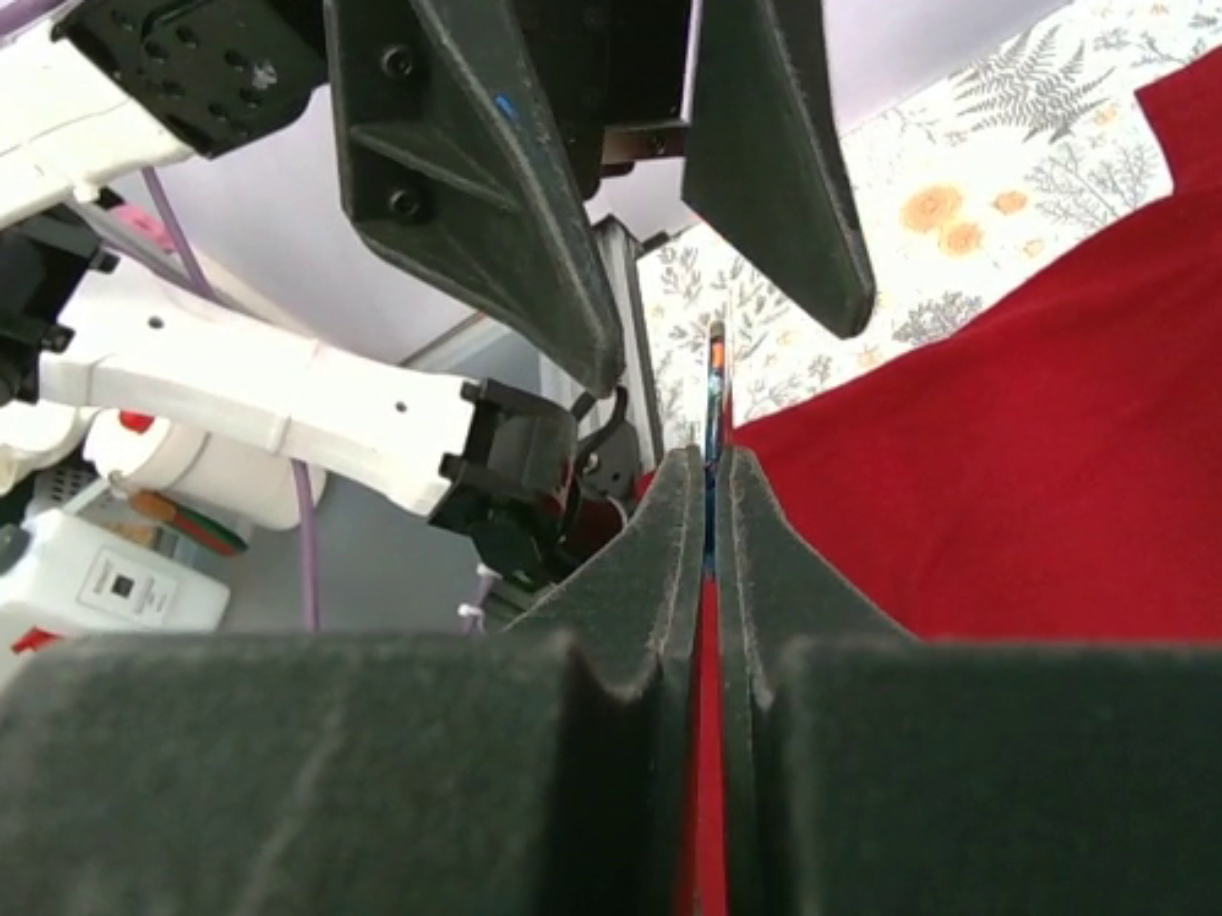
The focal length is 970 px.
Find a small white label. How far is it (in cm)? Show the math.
Location: (121, 589)
Opposite edges: (90, 575), (169, 607)
Size in the image = sqrt((169 - 90)**2 + (607 - 575)**2) = 85 px
Actual size ~ 6.4 cm
Depth = focal length * actual size / size in the image = 970 * 6.4 / 85 = 73.0 cm
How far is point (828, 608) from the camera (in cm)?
8.5
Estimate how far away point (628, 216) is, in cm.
83.0
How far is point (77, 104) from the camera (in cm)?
30.8
